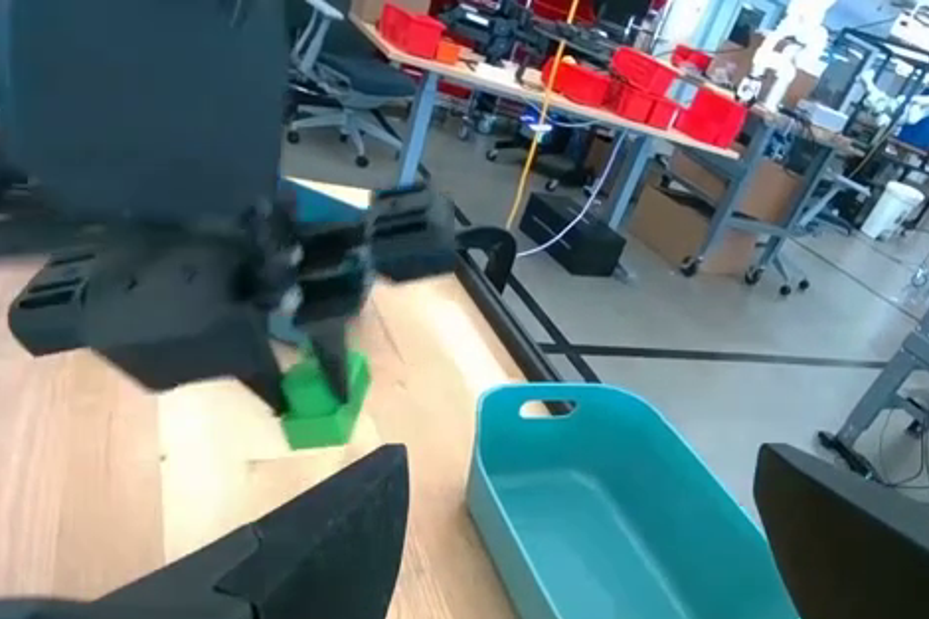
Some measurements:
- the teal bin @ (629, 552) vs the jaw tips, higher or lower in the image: Lower.
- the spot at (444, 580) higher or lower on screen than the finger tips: Lower.
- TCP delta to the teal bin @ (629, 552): 6.2cm to the right, 22.0cm down, 26.3cm forward.
